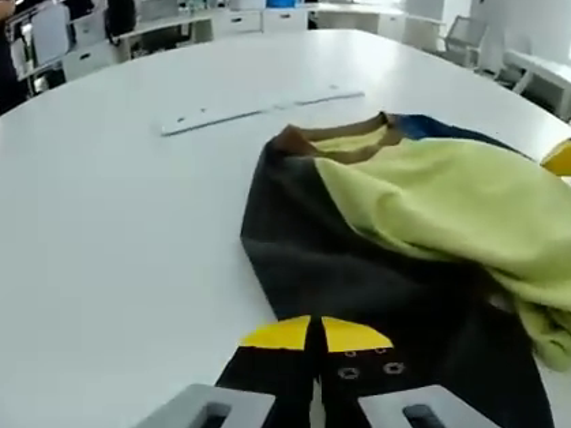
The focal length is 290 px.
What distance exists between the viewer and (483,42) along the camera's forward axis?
6.728ft

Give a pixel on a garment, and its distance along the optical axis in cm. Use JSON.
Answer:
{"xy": [409, 241], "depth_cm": 15.9}

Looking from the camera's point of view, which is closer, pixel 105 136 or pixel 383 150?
pixel 383 150

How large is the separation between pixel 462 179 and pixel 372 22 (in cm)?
295.9

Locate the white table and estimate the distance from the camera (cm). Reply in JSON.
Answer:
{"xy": [68, 241], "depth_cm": 19.5}

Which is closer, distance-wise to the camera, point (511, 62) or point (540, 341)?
point (540, 341)

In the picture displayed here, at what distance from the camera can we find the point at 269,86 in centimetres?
41.8

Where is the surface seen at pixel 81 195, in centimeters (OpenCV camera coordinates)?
(-20.8, -1.5, 23.9)

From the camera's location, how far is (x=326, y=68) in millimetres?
491

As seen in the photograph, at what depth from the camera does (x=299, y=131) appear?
27.8cm

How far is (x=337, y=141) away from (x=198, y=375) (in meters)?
0.24

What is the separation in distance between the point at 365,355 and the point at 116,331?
0.15 m

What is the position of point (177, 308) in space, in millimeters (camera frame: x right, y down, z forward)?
(-65, 57, 159)

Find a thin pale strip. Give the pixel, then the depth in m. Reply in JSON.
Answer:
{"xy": [259, 111], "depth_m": 0.347}

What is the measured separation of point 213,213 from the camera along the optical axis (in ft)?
0.71

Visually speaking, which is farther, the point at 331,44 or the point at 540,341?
the point at 331,44

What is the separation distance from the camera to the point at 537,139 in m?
0.32

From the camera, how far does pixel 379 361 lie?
0.08 meters

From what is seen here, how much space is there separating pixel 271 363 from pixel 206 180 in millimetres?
194

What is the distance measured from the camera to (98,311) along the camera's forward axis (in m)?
0.15
